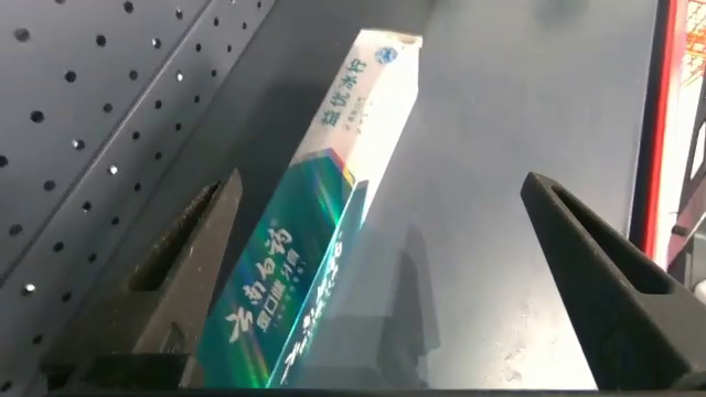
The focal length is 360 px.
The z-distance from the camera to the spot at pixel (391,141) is 8.8 inches.
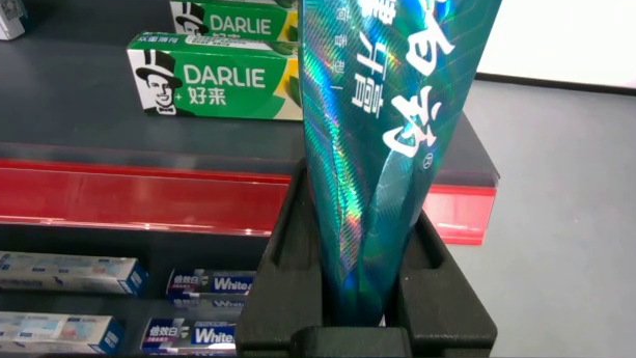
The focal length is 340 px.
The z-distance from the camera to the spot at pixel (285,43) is 9.4 inches.
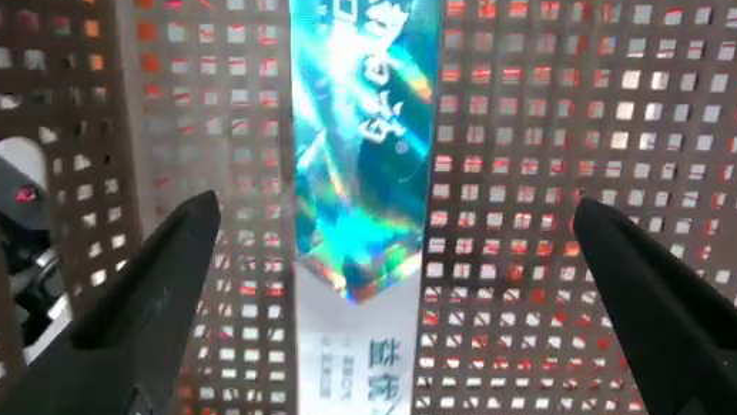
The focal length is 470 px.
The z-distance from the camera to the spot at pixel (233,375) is 8.5 inches.
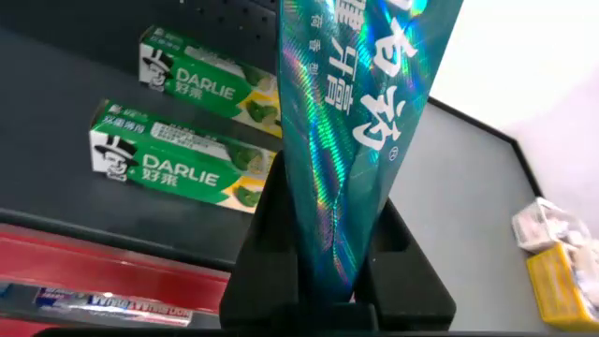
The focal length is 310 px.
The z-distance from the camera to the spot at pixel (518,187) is 88.7 inches.
